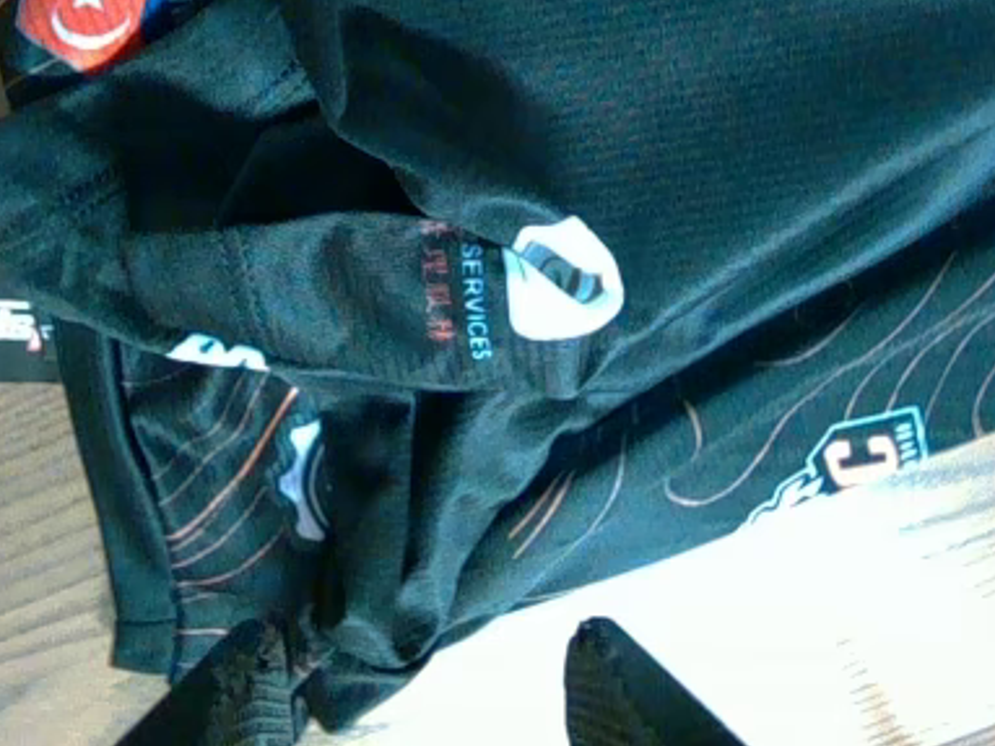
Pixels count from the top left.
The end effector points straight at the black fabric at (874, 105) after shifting 84 mm to the right and 46 mm up.
